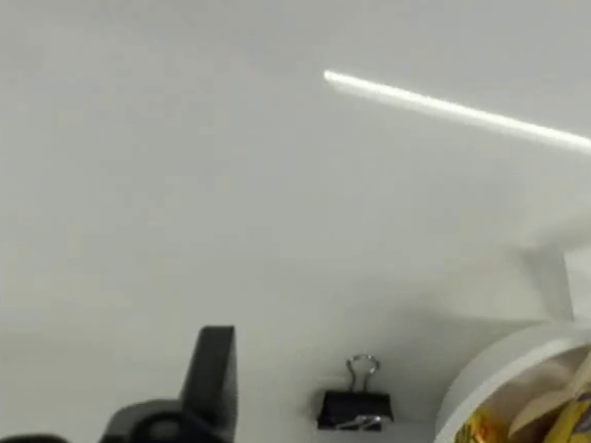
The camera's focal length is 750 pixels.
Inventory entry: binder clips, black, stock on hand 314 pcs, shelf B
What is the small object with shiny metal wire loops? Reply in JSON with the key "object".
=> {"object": "binder clip"}
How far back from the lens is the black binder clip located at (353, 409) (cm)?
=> 34.8
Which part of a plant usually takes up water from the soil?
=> The roots
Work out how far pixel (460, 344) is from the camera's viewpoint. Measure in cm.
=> 35.7
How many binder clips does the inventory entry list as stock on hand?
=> 314 pcs
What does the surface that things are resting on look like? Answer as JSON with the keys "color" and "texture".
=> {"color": "light grey or white", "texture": "smooth"}
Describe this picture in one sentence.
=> A smooth, pale surface with a streak of reflected light holds a black binder clip and a white round container with yellow items inside, while part of a black gripper shows at the bottom left.
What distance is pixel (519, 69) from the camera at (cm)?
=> 30.9
